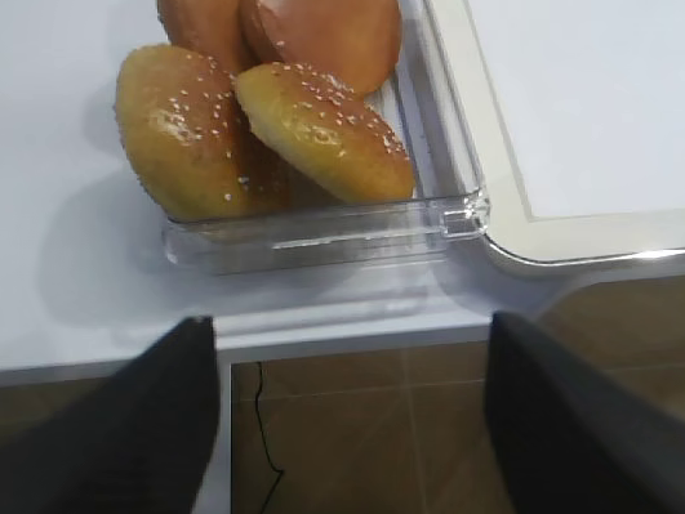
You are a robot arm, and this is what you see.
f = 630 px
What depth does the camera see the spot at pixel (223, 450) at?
110.4 cm
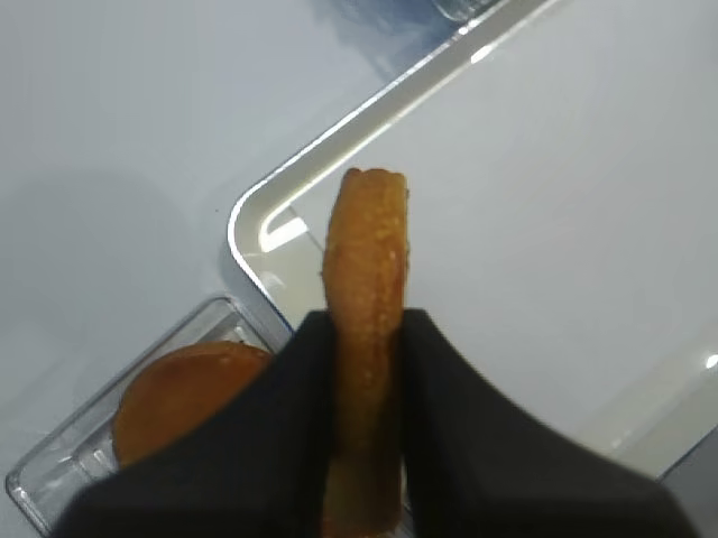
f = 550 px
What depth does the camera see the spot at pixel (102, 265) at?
32.0 cm
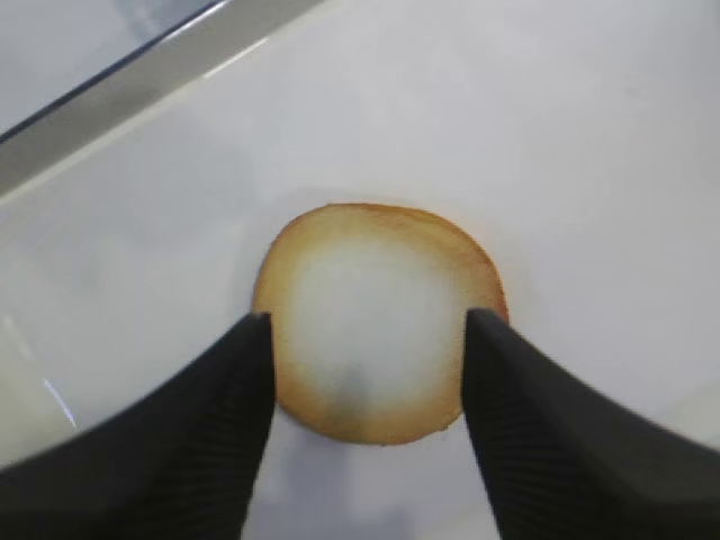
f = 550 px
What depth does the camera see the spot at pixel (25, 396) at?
22.6 cm
